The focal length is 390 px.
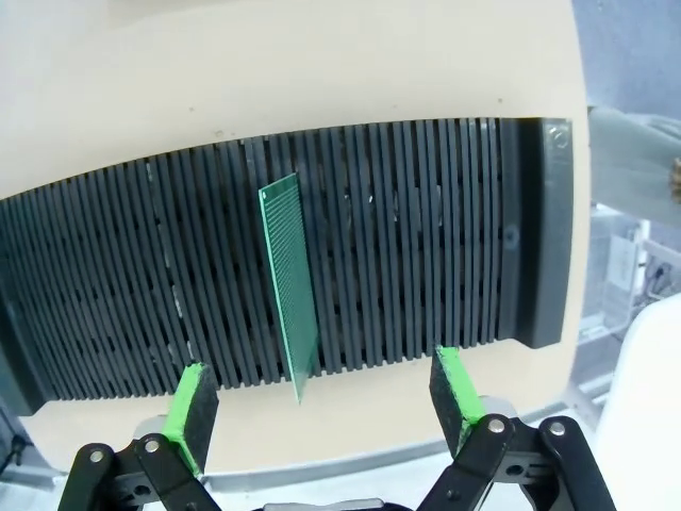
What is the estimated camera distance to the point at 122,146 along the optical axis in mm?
234

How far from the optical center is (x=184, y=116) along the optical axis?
23.6cm

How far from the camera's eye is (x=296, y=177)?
23.9 cm

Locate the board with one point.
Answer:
(288, 282)

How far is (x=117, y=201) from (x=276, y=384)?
0.187 metres

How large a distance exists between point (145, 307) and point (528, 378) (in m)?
0.354

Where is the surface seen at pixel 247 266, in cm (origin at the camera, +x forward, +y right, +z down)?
(25.5, -6.4, 0.2)

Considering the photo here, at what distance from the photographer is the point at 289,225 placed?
21.6 centimetres

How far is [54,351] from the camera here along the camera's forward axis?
0.809ft

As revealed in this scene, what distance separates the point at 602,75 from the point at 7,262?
1.593 m

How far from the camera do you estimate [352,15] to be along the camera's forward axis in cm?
23.0

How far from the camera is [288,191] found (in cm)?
22.1

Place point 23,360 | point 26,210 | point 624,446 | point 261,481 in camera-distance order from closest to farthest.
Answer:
1. point 26,210
2. point 23,360
3. point 624,446
4. point 261,481

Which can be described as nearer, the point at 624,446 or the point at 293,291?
the point at 293,291

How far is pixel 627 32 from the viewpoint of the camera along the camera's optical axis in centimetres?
99.2

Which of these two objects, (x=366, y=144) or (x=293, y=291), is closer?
(x=293, y=291)

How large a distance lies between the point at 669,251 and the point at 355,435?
158.8cm

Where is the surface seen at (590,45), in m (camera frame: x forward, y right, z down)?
(0.996, 0.870, -0.768)

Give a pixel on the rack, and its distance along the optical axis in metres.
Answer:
[426, 246], 0.265 metres
